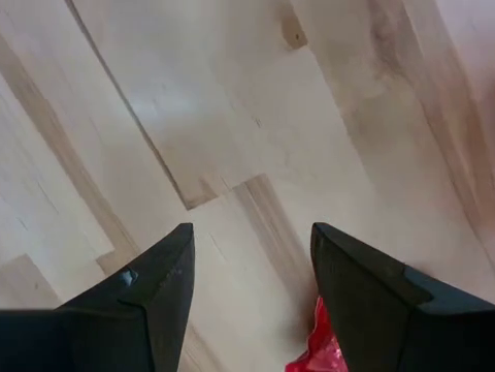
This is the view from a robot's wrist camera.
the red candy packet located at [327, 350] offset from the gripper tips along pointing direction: 0.04 m
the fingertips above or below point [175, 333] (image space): Above
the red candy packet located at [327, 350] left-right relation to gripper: Right
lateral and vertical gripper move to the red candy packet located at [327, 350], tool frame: Right: 0.04 m / down: 0.08 m
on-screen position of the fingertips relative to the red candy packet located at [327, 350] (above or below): Above
